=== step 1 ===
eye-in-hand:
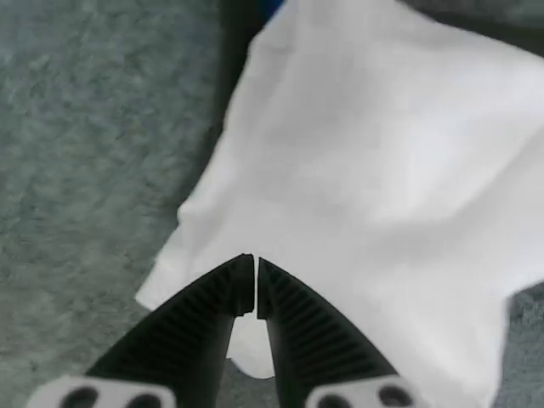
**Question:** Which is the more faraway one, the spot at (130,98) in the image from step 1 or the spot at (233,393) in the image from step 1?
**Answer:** spot at (233,393) in the image from step 1

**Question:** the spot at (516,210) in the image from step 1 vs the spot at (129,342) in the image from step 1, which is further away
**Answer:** spot at (516,210) in the image from step 1

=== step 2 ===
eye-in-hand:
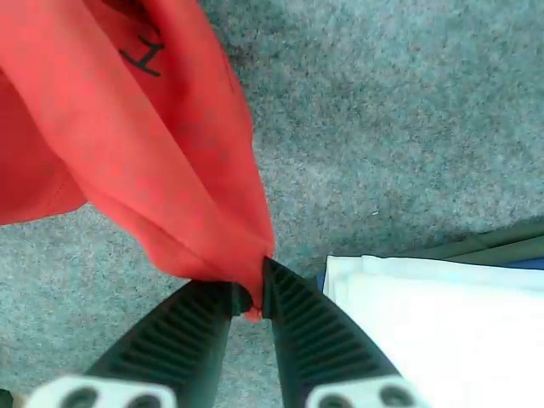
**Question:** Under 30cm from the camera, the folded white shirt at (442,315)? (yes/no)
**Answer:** yes

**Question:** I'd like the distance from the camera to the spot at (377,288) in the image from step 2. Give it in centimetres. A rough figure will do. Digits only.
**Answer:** 19

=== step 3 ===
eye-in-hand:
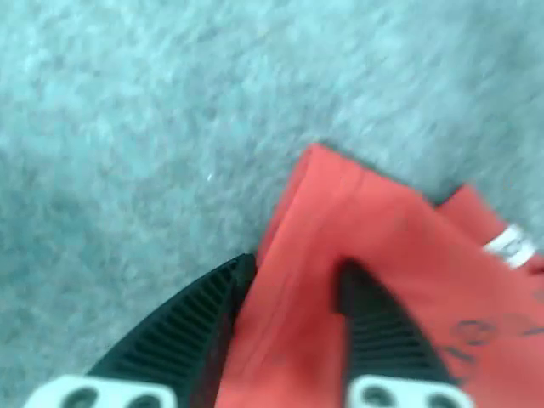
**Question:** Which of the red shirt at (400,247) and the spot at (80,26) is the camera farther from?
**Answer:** red shirt at (400,247)

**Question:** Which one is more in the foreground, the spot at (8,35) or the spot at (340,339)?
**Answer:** spot at (8,35)

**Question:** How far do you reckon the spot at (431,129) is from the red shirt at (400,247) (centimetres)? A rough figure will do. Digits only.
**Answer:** 4

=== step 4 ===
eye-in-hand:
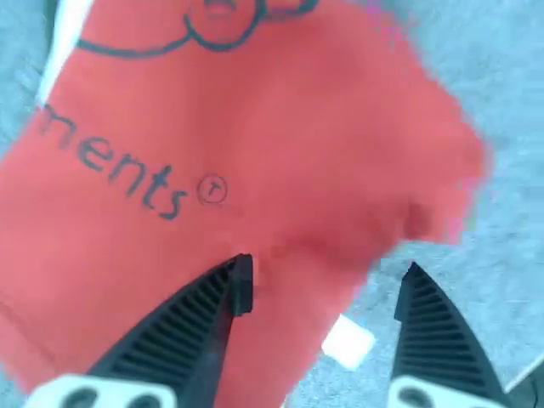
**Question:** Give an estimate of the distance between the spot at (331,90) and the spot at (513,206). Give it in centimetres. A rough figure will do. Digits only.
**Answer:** 12

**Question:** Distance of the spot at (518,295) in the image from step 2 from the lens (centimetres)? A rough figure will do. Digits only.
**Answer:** 19

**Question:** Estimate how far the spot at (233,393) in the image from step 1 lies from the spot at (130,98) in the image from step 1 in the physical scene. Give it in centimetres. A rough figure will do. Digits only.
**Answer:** 18

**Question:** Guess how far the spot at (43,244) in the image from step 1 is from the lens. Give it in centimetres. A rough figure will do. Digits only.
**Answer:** 21

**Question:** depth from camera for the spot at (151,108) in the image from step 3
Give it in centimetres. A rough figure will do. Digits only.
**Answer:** 10

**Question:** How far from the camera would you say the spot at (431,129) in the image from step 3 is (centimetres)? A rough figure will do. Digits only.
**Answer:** 11

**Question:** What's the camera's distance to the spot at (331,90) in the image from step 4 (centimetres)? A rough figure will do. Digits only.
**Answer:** 20

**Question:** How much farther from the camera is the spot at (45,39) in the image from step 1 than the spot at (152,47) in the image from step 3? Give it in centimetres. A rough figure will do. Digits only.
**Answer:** 9

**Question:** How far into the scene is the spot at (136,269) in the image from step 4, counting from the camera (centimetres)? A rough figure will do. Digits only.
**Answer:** 19

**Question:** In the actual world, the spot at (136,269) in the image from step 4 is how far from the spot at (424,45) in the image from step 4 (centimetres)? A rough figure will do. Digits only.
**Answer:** 19

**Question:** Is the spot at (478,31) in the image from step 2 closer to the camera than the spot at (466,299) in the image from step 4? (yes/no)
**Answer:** yes

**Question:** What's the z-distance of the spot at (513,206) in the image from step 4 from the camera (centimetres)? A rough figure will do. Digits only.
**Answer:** 22

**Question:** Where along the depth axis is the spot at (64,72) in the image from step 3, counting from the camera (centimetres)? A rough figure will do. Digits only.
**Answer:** 10

